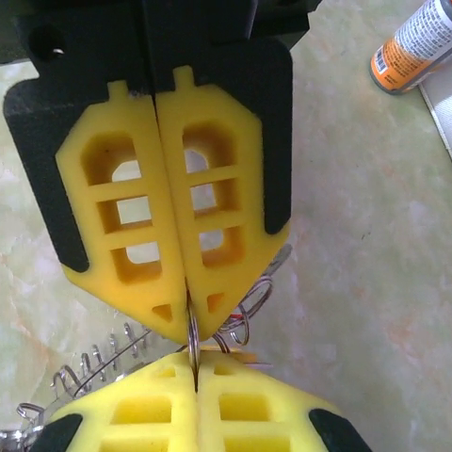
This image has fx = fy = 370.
Question: How much more must the gripper move forward for its fingers to be level with the bottle at pixel [443, 25]? Round it. Write numbers in words.
Answer: twenty-seven centimetres

Question: Vertically, in the gripper's view, how far is the bottle at pixel [443, 25] from the jaws' center line? Round it. Write numbers in words.
Answer: ten centimetres up

Question: For alignment with the bottle at pixel [443, 25], is a left correction of the hand required? Reply YES or NO.
Answer: NO

